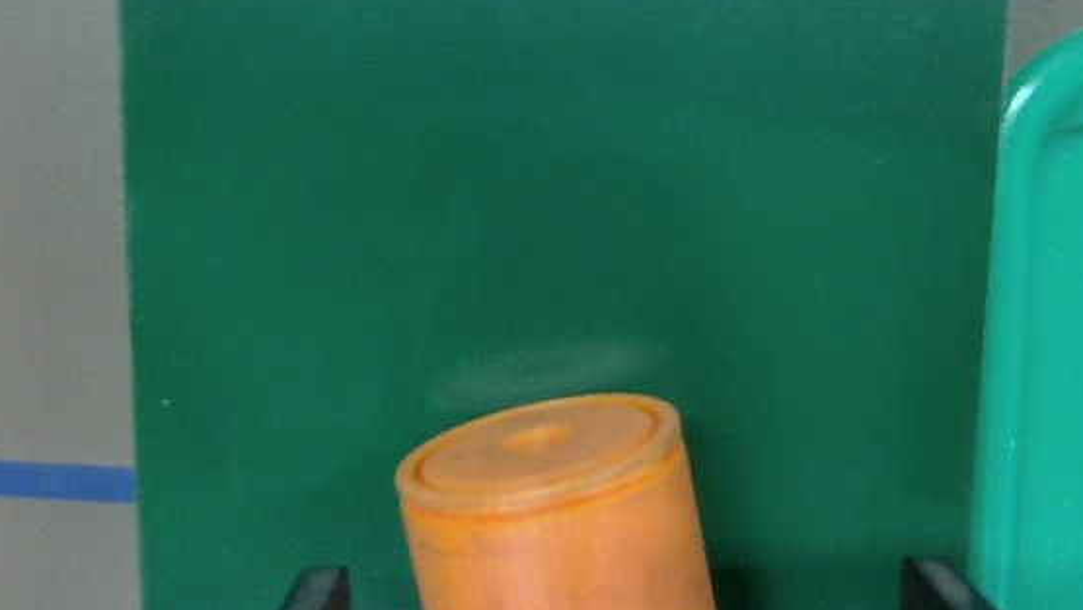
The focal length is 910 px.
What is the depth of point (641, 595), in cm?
13.4
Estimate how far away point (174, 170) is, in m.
0.162
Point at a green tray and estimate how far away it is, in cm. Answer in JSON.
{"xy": [1076, 451], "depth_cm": 22.9}
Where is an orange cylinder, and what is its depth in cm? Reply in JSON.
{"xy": [552, 521], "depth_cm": 13.0}
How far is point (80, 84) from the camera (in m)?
0.227
